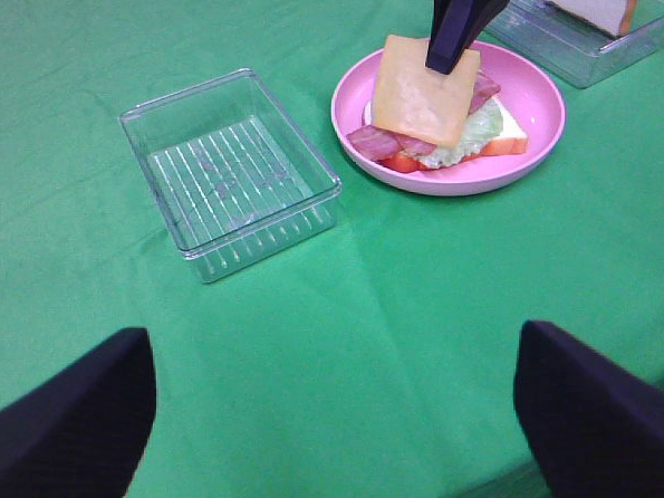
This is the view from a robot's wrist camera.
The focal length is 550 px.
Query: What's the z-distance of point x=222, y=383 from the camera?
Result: 39 cm.
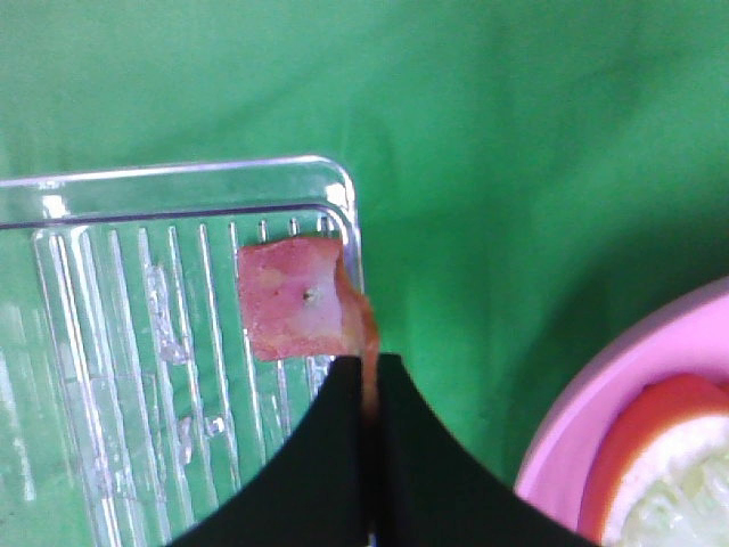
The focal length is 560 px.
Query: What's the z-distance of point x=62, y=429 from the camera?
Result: 22 cm.
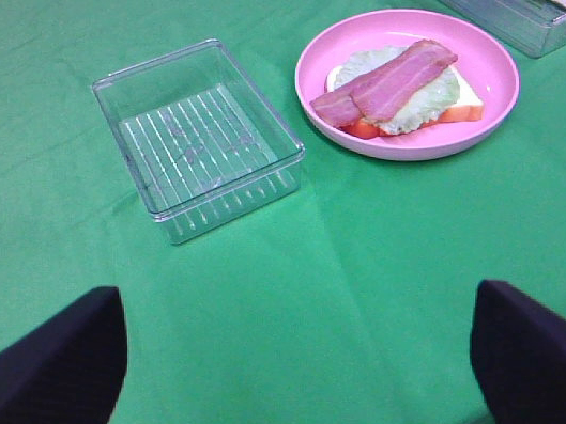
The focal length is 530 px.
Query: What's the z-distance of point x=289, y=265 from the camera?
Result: 42 cm.
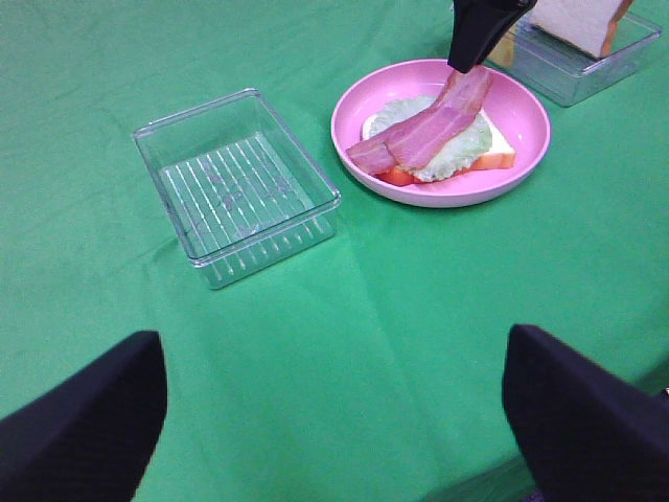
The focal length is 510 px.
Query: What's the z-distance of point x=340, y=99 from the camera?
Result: 54 cm.
